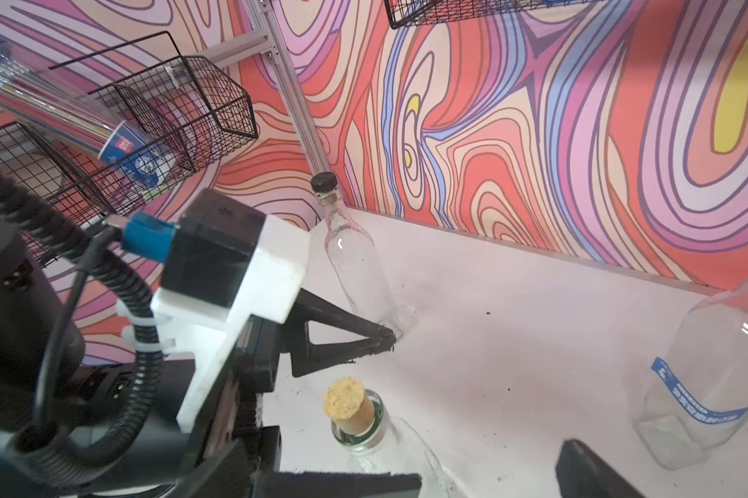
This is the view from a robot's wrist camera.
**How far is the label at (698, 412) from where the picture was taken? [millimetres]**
269 mm

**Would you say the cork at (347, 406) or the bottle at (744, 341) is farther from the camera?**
the bottle

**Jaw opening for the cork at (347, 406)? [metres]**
0.022 m

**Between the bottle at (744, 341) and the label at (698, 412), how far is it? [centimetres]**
7.3 cm

